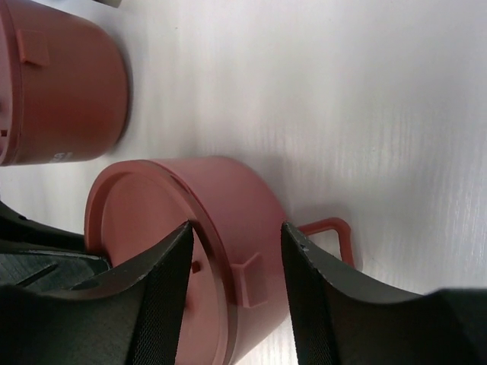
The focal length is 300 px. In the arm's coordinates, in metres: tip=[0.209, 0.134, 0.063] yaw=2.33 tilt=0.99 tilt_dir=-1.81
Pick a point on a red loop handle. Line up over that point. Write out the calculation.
Red loop handle: at (333, 223)
Going straight down, the gripper lands at: (235, 225)
Gap right in the image ≈ 0.030 m
Gap up in the image ≈ -0.003 m
Image right, in the arm's axes = (cos(yaw), sin(yaw)) = (cos(2.33), sin(2.33)) = (-0.688, 0.725)
Image up, in the arm's axes = (-sin(yaw), cos(yaw)) = (-0.725, -0.688)
Move = gap right × image right + gap up × image up = 0.030 × (-0.688, 0.725) + (-0.003) × (-0.725, -0.688) = (-0.018, 0.024) m
Goal = tip + move = (0.209, 0.134) + (-0.018, 0.024) = (0.191, 0.158) m
Length of the move = √((-0.018)² + 0.024²) = 0.030 m
Lined up already (within 0.02 m)? 0.030 ≥ 0.02, so no
